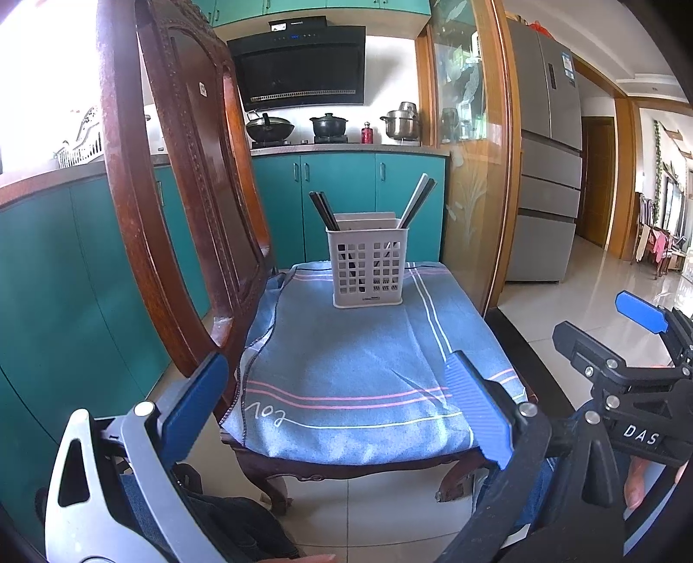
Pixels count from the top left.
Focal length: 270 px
[INFO] camera-to-white slotted utensil holder at (367,267) distance: 47 cm.
[INFO] depth to the blue striped cloth at (359,372): 35 cm.
[INFO] camera-to-pixel (323,81) distance: 143 cm.
[INFO] pixel (493,227) z-depth: 94 cm.
[INFO] pixel (232,479) depth: 51 cm.
[INFO] Euclidean distance the white slotted utensil holder at (367,267) to the blue striped cloth at (359,372): 19 cm.
